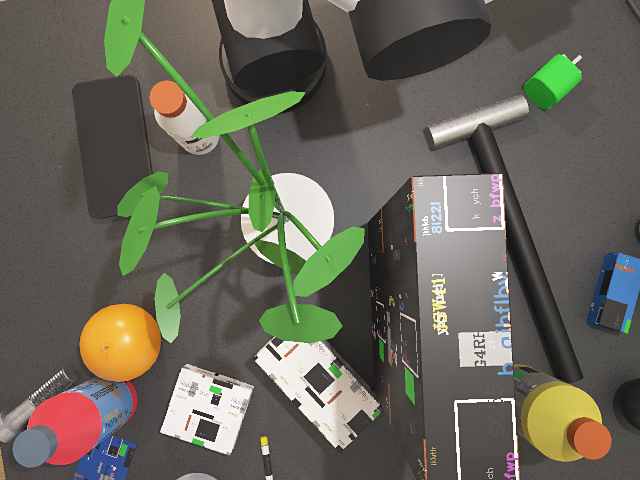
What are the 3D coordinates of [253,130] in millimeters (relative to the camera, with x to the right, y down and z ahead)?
(-34, -55, 274)

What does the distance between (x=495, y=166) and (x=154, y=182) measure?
1.168ft

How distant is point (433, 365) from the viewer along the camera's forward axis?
0.31 m

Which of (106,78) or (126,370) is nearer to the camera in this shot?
(126,370)

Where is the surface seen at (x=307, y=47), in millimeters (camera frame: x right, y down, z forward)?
(-11, -172, 484)

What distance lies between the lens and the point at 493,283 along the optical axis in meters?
0.31

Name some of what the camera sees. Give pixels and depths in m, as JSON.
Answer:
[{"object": "phone", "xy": [111, 140], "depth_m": 0.606}, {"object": "box", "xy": [321, 387], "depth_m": 0.536}]

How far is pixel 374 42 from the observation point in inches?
13.86

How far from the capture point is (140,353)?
0.54 metres

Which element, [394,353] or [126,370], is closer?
[394,353]

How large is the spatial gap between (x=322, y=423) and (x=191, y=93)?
1.222 feet

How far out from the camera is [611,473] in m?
0.59

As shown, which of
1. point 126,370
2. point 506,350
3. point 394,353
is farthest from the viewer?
point 126,370

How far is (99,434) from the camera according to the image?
0.50 metres

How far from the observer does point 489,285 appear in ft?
1.03

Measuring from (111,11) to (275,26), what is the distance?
0.22 metres

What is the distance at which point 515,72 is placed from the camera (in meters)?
0.62

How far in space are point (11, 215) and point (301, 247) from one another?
13.43 inches
